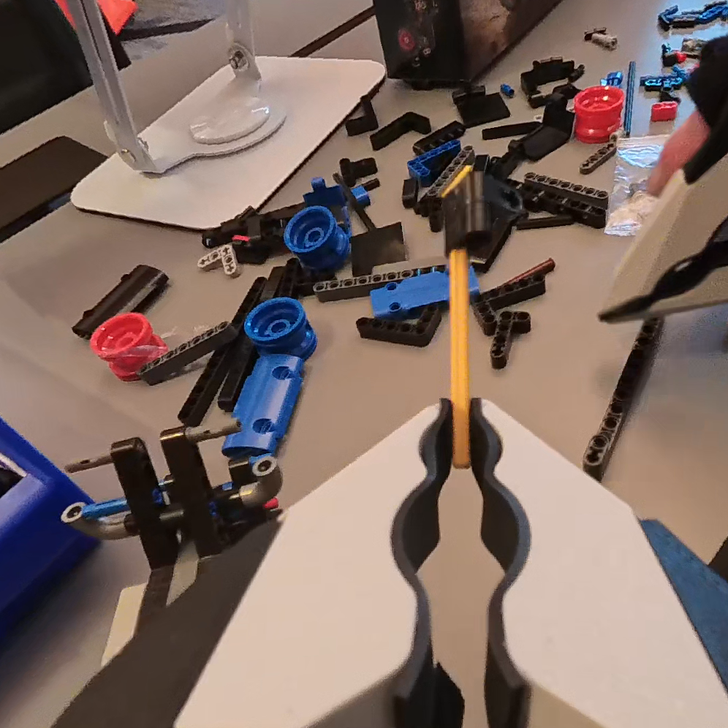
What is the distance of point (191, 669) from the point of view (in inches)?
2.74

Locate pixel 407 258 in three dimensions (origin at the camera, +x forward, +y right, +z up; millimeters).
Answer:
(353, 29, 55)

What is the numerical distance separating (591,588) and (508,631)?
0.014 meters

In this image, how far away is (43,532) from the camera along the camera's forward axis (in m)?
0.231

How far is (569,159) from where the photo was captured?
37.8cm

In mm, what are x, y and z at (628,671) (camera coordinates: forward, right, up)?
(61, 32, -37)

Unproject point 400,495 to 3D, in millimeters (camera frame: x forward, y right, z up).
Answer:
(98, 7, -23)

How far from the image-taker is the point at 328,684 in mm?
65

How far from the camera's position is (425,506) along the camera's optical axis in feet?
0.326

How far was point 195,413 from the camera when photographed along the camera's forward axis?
30.1 cm

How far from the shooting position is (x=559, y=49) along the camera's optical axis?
48.1 centimetres

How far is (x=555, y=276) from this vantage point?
1.010ft

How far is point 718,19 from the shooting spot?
451 millimetres
